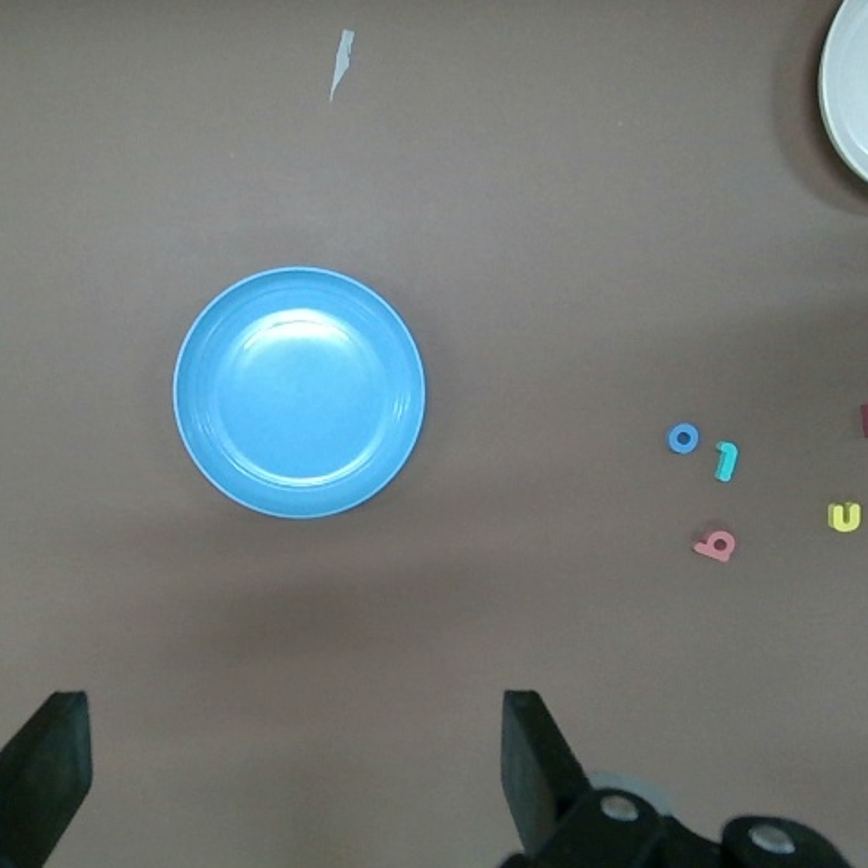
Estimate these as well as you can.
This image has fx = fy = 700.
In the wrist camera's image, what's the vertical gap between the blue plate seen at (301, 389) and the gripper's pointing direction? Report lengths in cm. Round it. Reply in plain English.
About 7cm up.

how far is the blue plate seen at (301, 389) in front of gripper along the direction its pointing
Report lengths in cm. Round it. Reply in plain English.
41cm or so.

